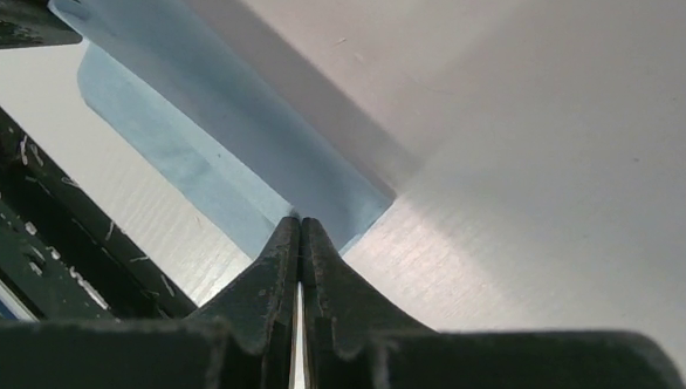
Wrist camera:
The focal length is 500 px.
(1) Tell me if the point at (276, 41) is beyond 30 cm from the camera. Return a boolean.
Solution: False
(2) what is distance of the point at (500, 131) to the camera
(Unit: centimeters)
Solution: The camera is 16.2 cm from the point at (500, 131).
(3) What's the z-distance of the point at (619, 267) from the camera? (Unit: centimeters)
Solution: Maybe 16.4 cm.
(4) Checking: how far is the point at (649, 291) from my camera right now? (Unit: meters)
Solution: 0.164 m from the camera.
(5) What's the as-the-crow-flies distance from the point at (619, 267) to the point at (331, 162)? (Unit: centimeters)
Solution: Looks like 9.8 cm.
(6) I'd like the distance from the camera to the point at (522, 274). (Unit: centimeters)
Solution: I'd estimate 17.4 cm.
